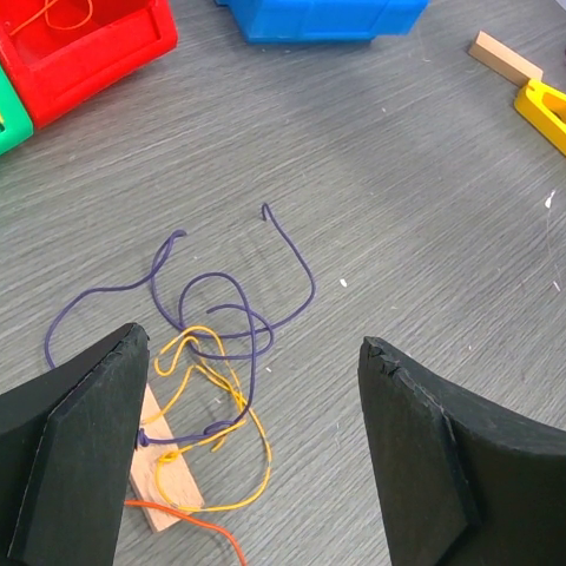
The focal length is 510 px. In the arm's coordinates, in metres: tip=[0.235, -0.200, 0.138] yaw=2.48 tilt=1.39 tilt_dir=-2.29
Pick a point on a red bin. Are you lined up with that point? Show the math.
Red bin: pixel (70, 46)
Spot straight below the gripper: (181, 437)
Offset right in the picture ≈ -0.085 m
Offset up in the picture ≈ 0.196 m
Picture right, in the arm's axes = (cos(yaw), sin(yaw)) = (cos(2.48), sin(2.48)) = (-0.789, 0.614)
Picture up, in the arm's axes = (-sin(yaw), cos(yaw)) = (-0.614, -0.789)
Move = offset right × picture right + offset up × picture up = -0.085 × (-0.789, 0.614) + 0.196 × (-0.614, -0.789) = (-0.053, -0.207) m
Target = tip + move = (0.235, -0.200) + (-0.053, -0.207) = (0.182, -0.407) m
Distance to move = √((-0.053)² + (-0.207)²) = 0.214 m
Lined up (within 0.02 m)? 0.214 ≥ 0.02, so no
